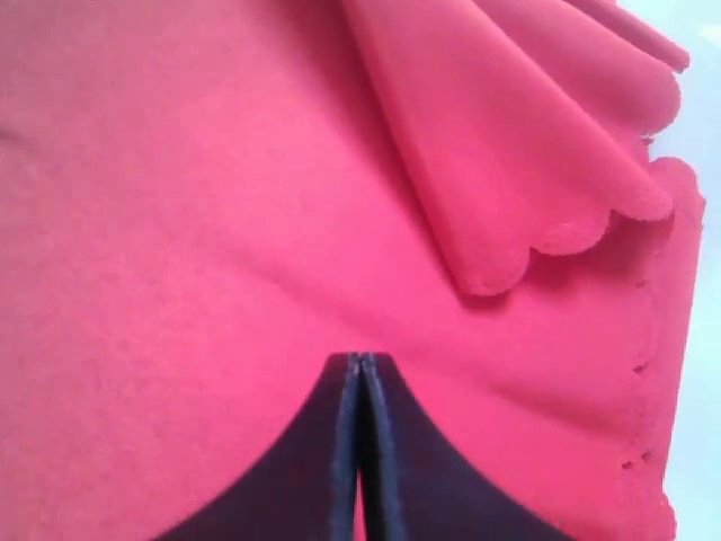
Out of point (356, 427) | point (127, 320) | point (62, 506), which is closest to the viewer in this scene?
point (356, 427)

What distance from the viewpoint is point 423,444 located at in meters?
0.081

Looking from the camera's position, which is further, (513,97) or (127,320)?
(513,97)

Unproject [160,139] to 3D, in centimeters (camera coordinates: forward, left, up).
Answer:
(17.8, 6.3, 3.4)

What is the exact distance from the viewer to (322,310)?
17.7 centimetres

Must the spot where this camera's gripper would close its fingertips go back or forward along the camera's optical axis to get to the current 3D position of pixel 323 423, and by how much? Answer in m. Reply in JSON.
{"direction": "back", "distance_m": 0.033}

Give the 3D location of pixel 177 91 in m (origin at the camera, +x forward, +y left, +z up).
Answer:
(0.186, 0.060, 0.051)

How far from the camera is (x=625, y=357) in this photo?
8.27 inches

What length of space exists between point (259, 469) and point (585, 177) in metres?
0.178

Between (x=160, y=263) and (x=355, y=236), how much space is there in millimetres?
64

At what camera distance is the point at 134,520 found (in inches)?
5.50

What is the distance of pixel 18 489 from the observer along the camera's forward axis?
13.5cm

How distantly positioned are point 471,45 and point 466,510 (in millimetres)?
181

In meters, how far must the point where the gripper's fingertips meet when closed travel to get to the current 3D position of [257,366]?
0.055

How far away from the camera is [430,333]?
18.6 centimetres

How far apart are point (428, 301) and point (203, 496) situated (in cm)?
9.1

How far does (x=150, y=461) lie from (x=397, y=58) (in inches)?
6.02

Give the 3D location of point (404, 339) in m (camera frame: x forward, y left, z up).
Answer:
(0.182, -0.015, -0.031)

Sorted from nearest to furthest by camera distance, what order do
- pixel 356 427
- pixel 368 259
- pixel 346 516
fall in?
pixel 346 516 < pixel 356 427 < pixel 368 259

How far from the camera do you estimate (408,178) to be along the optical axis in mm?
206

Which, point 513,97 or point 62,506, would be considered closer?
point 62,506

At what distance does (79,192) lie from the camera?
0.164m

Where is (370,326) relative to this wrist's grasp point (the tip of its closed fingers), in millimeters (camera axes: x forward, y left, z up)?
(60, -2, 6)

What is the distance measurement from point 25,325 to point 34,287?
1.0 cm

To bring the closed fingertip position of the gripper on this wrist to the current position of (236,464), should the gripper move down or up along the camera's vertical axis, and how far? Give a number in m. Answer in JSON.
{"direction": "down", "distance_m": 0.028}

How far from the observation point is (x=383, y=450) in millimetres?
79

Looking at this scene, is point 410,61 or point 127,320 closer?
point 127,320
